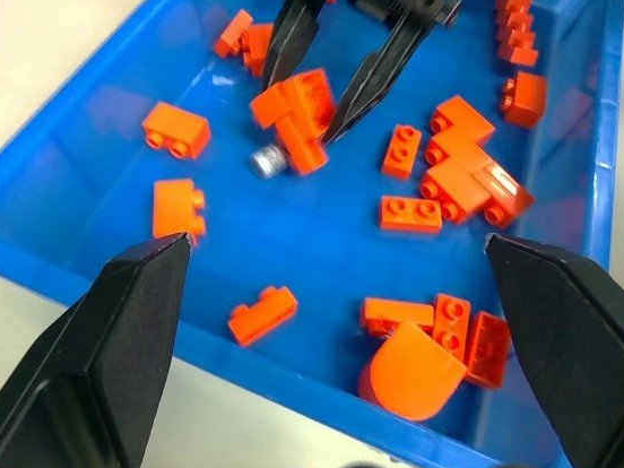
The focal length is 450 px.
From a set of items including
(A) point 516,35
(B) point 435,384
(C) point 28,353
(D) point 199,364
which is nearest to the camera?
(C) point 28,353

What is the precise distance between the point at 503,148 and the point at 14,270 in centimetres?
24.1

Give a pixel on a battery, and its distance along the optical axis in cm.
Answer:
[267,161], 22.4 cm

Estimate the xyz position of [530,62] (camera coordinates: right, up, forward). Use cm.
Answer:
(13.1, 10.3, 26.5)

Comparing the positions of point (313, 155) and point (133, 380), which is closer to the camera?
point (133, 380)

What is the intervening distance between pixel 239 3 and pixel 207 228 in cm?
15.6

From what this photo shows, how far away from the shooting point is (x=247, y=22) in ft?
0.89

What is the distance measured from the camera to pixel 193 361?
133 mm

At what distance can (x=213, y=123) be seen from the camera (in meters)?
0.25

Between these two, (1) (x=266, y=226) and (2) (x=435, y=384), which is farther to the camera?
(1) (x=266, y=226)

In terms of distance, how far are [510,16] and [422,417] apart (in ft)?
0.83

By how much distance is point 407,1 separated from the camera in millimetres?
196

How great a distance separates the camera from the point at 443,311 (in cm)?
19.4

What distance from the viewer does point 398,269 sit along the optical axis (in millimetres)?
213

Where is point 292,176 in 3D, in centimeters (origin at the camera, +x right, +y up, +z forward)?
(-1.0, 3.0, 23.4)

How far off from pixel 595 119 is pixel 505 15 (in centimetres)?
12.9

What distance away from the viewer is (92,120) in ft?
0.64

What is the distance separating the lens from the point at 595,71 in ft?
0.71
